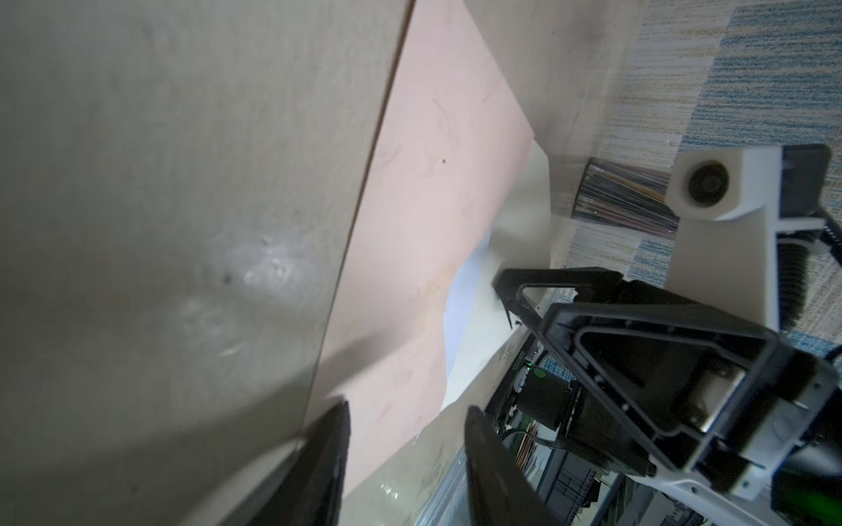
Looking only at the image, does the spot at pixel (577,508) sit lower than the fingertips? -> Yes.
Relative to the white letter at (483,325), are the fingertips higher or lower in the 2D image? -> The fingertips are lower in the 2D image.
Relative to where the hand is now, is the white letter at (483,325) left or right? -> right
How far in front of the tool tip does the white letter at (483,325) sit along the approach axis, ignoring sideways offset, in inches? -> 3 in from the fingertips.
